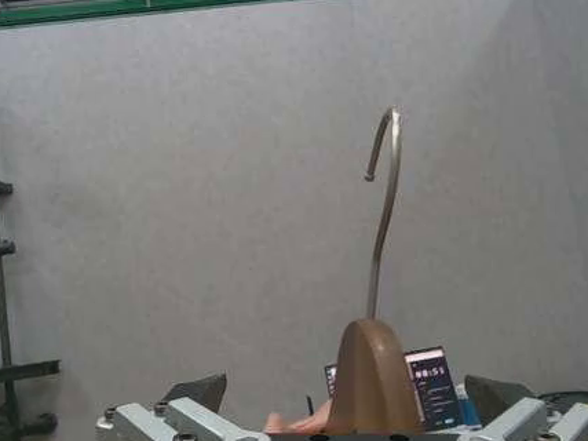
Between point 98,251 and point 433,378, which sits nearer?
point 433,378

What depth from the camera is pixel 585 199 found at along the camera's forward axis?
167.0cm

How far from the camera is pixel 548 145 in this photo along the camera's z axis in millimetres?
1784

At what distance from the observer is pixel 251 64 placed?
1.791m

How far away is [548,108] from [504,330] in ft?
2.517

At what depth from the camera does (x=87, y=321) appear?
5.324 ft

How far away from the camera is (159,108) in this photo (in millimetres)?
1752

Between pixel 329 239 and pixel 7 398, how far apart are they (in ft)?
3.404

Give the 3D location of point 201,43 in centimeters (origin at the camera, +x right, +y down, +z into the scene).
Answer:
(-29.4, -56.8, 179.6)

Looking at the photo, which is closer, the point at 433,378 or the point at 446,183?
the point at 433,378

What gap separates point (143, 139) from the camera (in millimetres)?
1731

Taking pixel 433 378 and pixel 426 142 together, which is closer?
pixel 433 378

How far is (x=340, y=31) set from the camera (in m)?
1.824

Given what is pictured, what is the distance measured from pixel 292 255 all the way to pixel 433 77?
759mm

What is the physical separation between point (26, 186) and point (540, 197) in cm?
163.2

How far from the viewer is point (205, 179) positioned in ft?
5.627

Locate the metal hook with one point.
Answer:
[393, 177]

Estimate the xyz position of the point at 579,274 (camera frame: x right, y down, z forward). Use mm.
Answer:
(936, 177, 1706)
